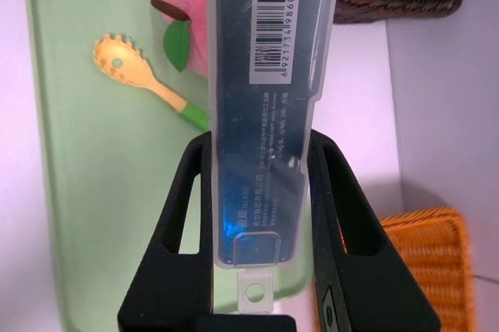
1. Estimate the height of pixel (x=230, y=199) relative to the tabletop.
Approx. 24.0 cm.
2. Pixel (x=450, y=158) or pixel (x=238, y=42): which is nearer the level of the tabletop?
Pixel (x=450, y=158).
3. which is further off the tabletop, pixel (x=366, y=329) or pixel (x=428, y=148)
Pixel (x=366, y=329).
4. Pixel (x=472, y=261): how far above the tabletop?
Approx. 8.8 cm.
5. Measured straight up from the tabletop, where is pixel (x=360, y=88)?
Approx. 0.0 cm.
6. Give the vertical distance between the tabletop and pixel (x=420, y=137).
Approx. 3.6 cm.
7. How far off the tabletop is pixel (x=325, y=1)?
Approx. 27.9 cm.
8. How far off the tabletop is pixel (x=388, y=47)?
Approx. 0.0 cm.
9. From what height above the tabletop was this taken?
Approx. 35.3 cm.
